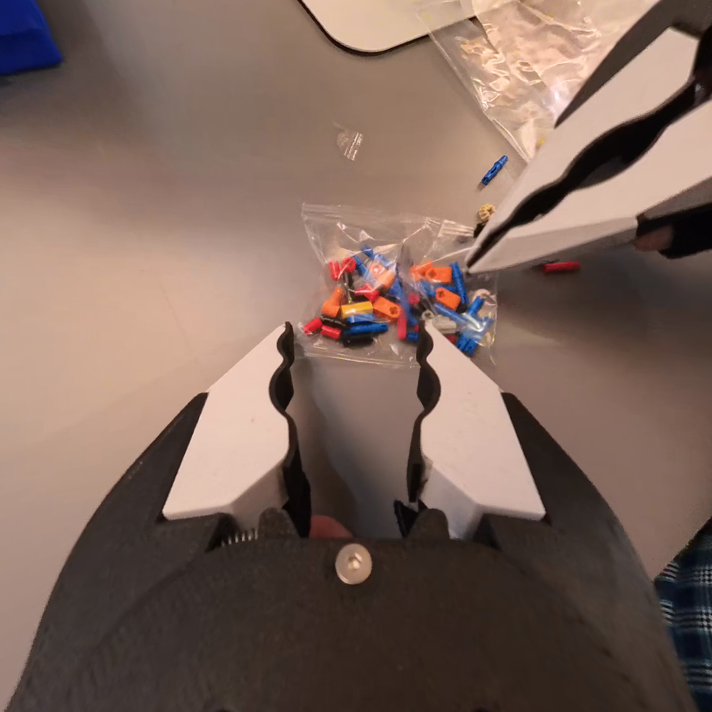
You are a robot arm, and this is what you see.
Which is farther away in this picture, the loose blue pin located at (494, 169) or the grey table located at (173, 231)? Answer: The loose blue pin.
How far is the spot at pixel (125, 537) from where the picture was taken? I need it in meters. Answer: 0.056 meters.
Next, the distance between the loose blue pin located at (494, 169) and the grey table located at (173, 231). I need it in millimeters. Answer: 196 millimeters.
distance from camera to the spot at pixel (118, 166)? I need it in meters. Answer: 0.163 meters.
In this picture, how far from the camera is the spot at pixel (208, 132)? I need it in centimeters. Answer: 17.5 centimeters.
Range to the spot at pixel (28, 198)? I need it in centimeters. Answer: 15.3 centimeters.
